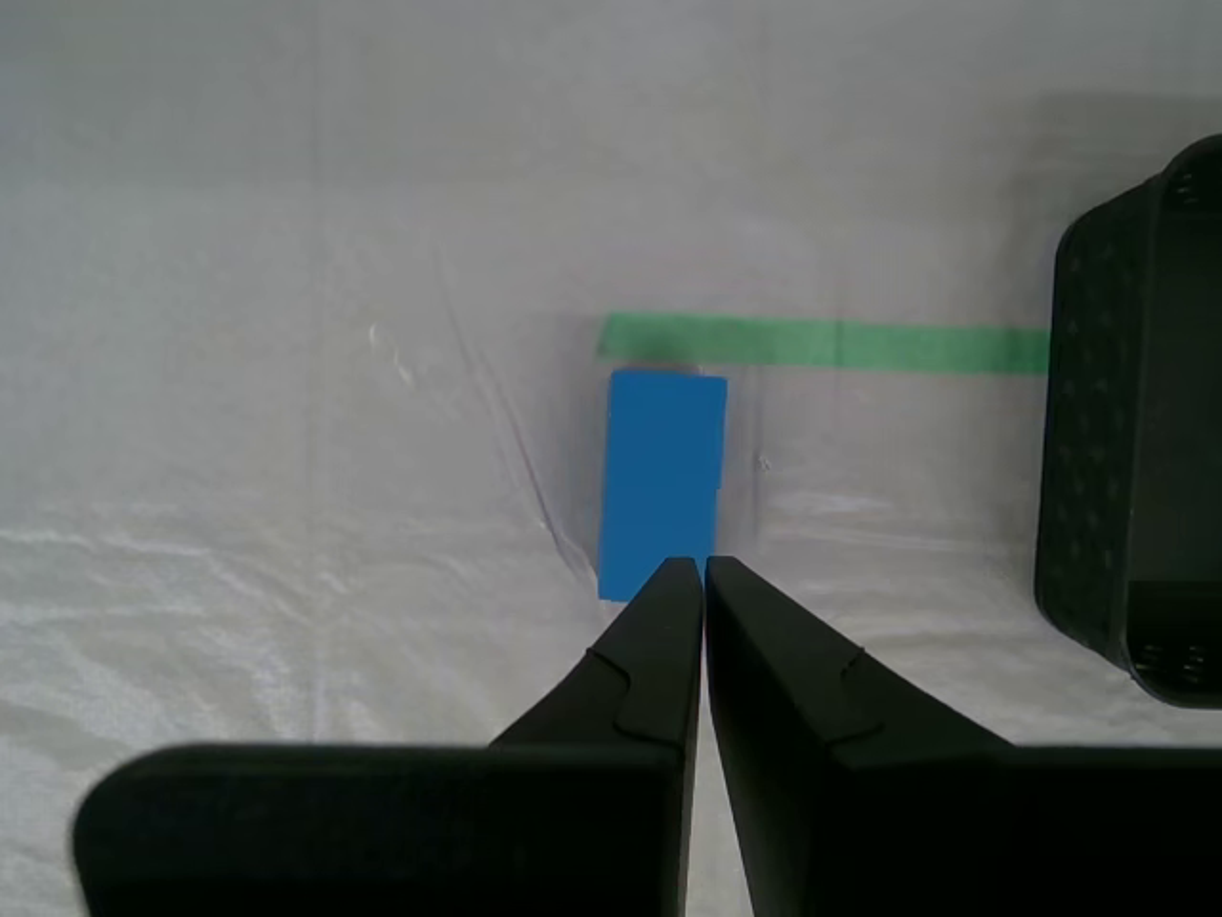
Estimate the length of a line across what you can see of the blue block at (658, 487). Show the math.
Real size ≈ 4.0 cm
Edges: (604, 484), (718, 491)
Size in pixels = √((718 − 604)² + (491 − 484)²) = 114 px
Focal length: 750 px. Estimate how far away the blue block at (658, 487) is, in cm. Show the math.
Depth = focal length × real size ÷ size in pixels = 750 × 4.0 ÷ 114 = 26.3 cm
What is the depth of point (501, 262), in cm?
28.6
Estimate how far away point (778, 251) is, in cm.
29.2
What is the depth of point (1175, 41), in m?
0.293
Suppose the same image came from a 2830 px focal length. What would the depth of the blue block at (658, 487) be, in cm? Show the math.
Depth = focal length × real size ÷ size in pixels = 2830 × 4.0 ÷ 114 = 99.3 cm
